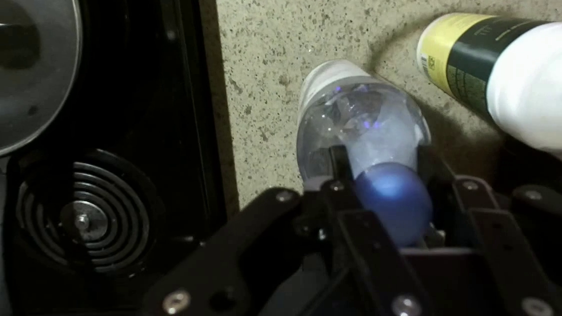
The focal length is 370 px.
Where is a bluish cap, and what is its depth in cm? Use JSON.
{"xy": [394, 201], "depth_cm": 14.1}
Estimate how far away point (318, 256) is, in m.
0.122
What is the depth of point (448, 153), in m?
0.476
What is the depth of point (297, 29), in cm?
41.5
